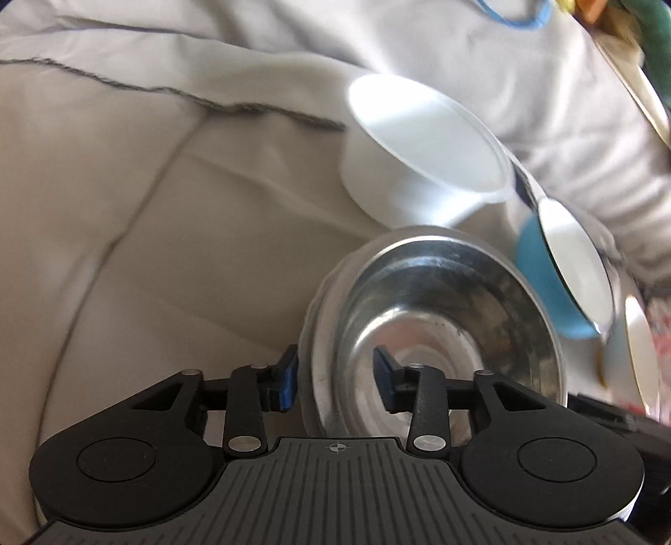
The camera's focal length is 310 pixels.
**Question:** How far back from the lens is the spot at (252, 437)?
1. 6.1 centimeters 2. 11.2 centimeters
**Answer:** 1.

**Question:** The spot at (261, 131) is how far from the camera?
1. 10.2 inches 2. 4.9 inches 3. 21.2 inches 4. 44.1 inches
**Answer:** 1.

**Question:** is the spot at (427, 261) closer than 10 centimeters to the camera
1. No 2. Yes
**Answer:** 1.

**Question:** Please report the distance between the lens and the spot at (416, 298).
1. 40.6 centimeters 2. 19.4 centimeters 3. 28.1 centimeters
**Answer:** 2.

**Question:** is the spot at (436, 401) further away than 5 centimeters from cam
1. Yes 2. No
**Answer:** 1.

